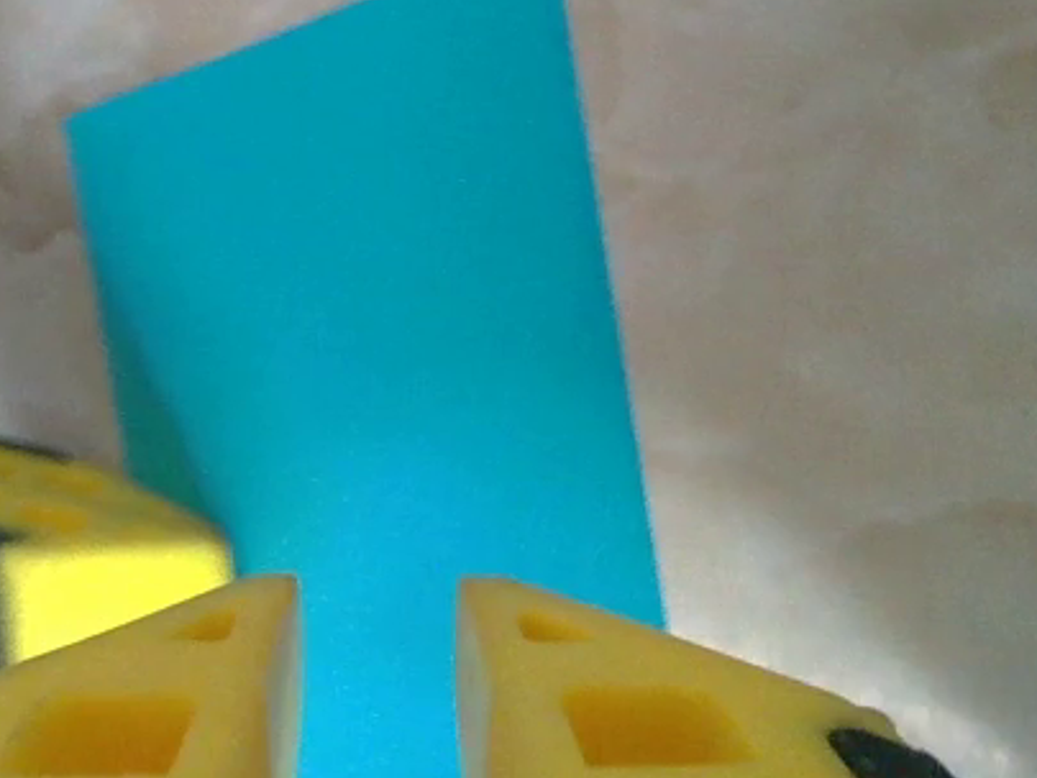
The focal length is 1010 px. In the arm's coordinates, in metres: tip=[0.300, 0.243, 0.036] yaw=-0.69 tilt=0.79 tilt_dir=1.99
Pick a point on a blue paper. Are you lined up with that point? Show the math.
Blue paper: at (341, 223)
Spot straight below the gripper: (569, 520)
Error right in the image: about -0.035 m
Error up in the image: about 0.032 m
Image right, in the arm's axes = (cos(yaw), sin(yaw)) = (cos(-0.69), sin(-0.69)) = (0.771, -0.637)
Image up, in the arm's axes = (-sin(yaw), cos(yaw)) = (0.637, 0.771)
Move = error right * image right + error up * image up = -0.035 * (0.771, -0.637) + 0.032 * (0.637, 0.771) = (-0.007, 0.047) m
Goal = tip + move = (0.300, 0.243) + (-0.007, 0.047) = (0.293, 0.290) m
Length of the move = sqrt((-0.007)^2 + 0.047^2) = 0.048 m
Lined up (within 0.02 m)? 0.048 >= 0.02, so no
